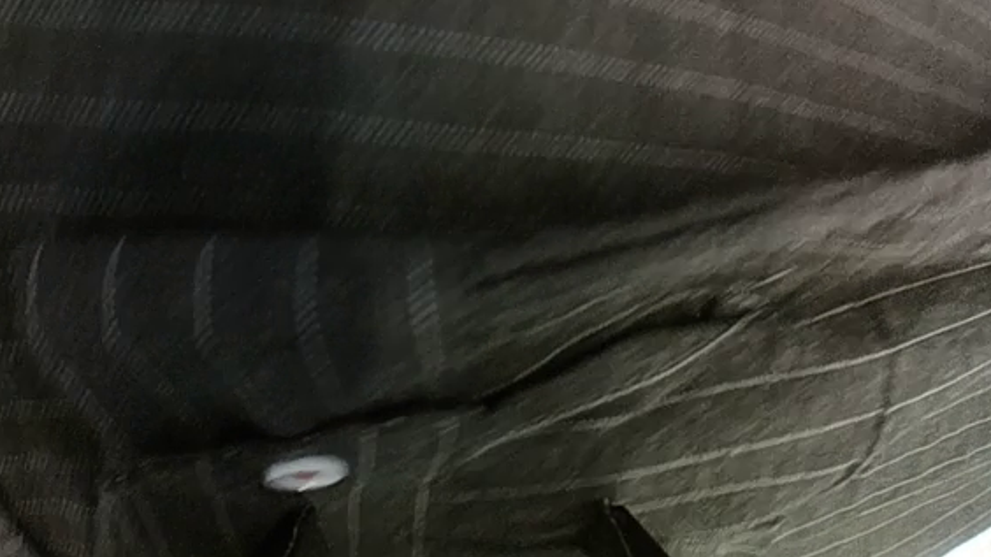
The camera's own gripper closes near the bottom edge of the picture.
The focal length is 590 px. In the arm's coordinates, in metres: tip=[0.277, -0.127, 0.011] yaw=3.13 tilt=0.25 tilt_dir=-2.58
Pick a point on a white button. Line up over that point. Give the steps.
White button: pixel (306, 471)
Where the gripper would land: (453, 531)
Gap right in the picture ≈ -0.023 m
Gap up in the picture ≈ 0.018 m
Picture right, in the arm's axes = (cos(yaw), sin(yaw)) = (cos(3.13), sin(3.13)) = (-1.000, 0.012)
Picture up, in the arm's axes = (-sin(yaw), cos(yaw)) = (-0.012, -1.000)
Move = gap right · picture right + gap up · picture up = -0.023 · (-1.000, 0.012) + 0.018 · (-0.012, -1.000) = (0.023, -0.018) m
New position = tip + move = (0.277, -0.127) + (0.023, -0.018) = (0.300, -0.145) m
Length of the move = √(0.023² + (-0.018)²) = 0.029 m
Lined up to begin with (within 0.02 m)? 0.029 ≥ 0.02, so no
